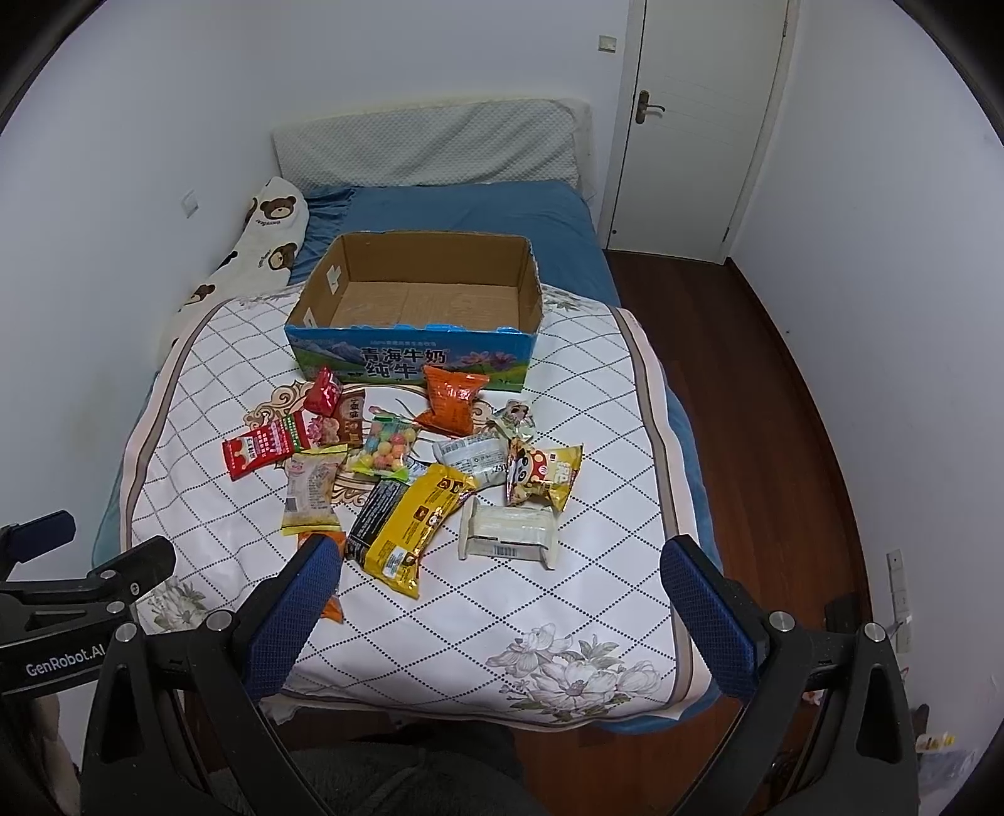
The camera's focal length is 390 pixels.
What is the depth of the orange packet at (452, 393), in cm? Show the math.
True size: about 8.1 cm
Opposite edges: (446, 433), (456, 372)
Apparent size = sqrt((456 - 446)^2 + (433 - 372)^2) = 62 px
Depth = focal length * true size / apparent size = 390 * 8.1 / 62 = 51.0 cm
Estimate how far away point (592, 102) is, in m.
1.289
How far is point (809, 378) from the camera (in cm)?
146.2
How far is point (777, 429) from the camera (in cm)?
141.3
